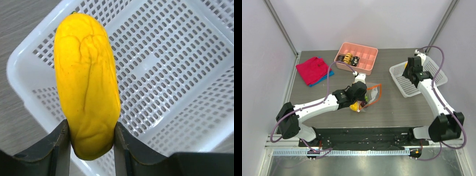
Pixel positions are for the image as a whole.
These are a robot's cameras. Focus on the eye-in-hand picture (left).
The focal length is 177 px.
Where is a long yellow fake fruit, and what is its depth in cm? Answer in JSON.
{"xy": [88, 82], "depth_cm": 12.1}
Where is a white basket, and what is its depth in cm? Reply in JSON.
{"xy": [177, 64], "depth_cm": 31.7}
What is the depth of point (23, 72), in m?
0.243
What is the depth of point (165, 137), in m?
0.282
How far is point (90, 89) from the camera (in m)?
0.122
